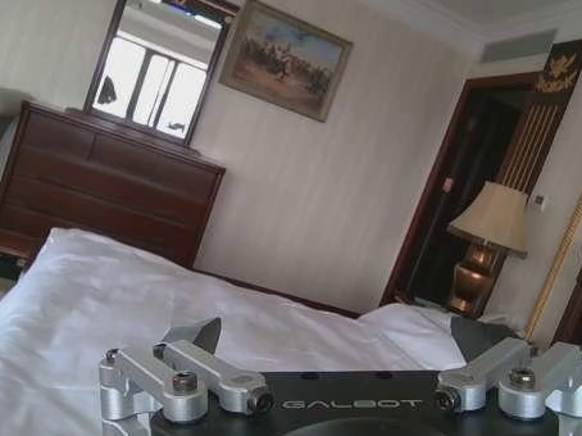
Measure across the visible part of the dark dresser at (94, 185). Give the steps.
True span ≈ 112.6 cm
Edges: (7, 160), (208, 218)
Span in pixels = √((208 − 7)² + (218 − 160)²) = 209 px
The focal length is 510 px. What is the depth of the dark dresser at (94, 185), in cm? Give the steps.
Depth = focal length × true span ÷ span in pixels = 510 × 112.6 ÷ 209 = 274.8 cm
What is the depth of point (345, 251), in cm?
385.4
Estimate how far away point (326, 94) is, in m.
3.587
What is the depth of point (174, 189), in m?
2.993
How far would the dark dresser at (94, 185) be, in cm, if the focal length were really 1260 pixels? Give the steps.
Depth = focal length × true span ÷ span in pixels = 1260 × 112.6 ÷ 209 = 678.8 cm
